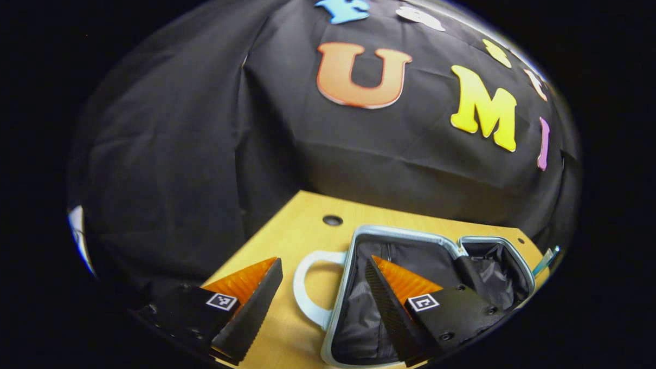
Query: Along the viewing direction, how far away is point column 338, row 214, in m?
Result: 0.45 metres.
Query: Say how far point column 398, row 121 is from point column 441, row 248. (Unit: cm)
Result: 39 centimetres.
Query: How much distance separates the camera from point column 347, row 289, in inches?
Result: 7 inches.
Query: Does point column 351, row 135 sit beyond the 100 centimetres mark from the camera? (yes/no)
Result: No.
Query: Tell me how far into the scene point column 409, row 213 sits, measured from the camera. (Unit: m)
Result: 0.50 metres.
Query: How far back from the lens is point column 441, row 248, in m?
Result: 0.26 metres.
